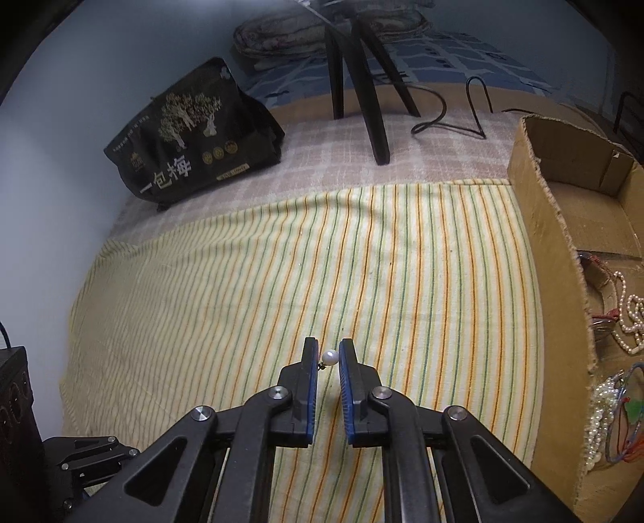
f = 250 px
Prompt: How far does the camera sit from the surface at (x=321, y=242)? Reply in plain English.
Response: 18.6 cm.

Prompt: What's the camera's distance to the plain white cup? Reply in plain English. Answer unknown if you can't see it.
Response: unknown

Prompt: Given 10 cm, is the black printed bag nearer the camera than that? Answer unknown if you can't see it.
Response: no

